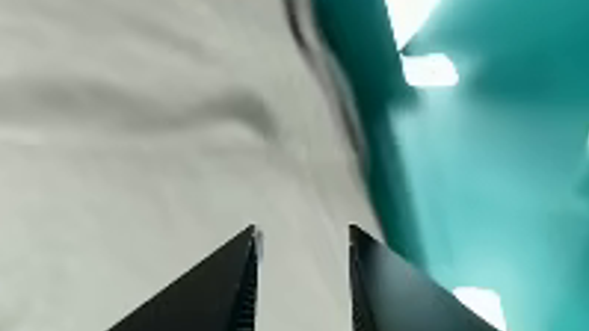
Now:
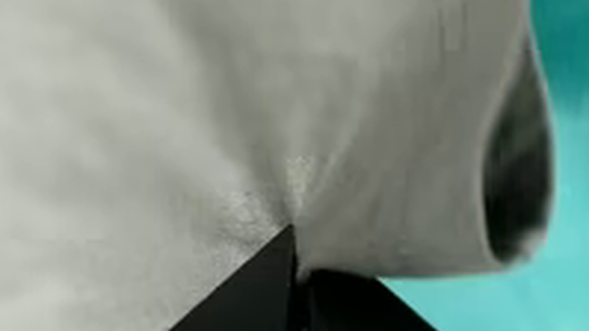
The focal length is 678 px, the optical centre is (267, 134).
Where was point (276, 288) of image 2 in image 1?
on the gripper
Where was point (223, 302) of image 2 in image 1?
on the gripper
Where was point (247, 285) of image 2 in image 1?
on the gripper
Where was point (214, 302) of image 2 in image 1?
on the gripper
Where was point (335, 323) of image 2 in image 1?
on the gripper
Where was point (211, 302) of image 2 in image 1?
on the gripper
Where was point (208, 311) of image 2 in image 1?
on the gripper
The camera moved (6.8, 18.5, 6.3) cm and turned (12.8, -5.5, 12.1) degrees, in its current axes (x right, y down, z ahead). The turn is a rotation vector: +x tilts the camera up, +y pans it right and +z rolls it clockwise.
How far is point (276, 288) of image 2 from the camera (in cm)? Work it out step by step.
In image 1: it moves with the camera, so can't triangulate
Estimated depth ≈ 15.1 cm
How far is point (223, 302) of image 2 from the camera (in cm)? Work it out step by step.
In image 1: it moves with the camera, so can't triangulate
Estimated depth ≈ 14.4 cm
